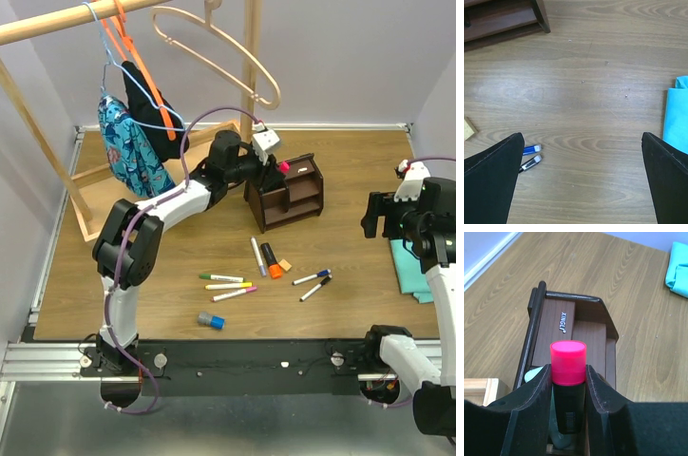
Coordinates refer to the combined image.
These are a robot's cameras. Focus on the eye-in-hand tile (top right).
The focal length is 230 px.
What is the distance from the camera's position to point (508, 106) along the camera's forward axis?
364mm

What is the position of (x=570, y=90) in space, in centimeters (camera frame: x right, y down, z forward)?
(-0.9, -3.4, 35.4)

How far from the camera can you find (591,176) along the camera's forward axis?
0.35 m

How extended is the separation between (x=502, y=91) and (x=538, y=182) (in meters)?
0.15

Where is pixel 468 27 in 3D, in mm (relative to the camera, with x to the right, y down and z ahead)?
(-151, -118, 324)

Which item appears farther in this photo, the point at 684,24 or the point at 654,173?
the point at 684,24

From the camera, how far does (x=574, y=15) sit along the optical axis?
35.5 centimetres

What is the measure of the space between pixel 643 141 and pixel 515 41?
0.29m

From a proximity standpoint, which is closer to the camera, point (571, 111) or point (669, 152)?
point (669, 152)

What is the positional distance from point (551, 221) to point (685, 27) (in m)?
0.37

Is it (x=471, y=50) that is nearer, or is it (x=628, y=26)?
(x=628, y=26)

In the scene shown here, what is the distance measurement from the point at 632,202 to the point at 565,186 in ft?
0.35

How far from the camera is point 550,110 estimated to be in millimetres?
357

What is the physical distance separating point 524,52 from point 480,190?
29.9 cm

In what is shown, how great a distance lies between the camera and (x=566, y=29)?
35.6 cm

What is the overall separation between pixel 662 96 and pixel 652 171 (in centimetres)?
24.2

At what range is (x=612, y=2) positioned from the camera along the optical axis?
0.35 meters

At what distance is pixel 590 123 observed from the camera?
35.0cm

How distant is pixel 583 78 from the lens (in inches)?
13.87

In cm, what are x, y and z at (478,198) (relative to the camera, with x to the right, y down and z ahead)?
(-3.9, 3.4, 9.3)

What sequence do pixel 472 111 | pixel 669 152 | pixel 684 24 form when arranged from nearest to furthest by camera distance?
pixel 669 152
pixel 684 24
pixel 472 111

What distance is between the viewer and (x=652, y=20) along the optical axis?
343mm

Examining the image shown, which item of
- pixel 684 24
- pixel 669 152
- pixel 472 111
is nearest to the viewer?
pixel 669 152
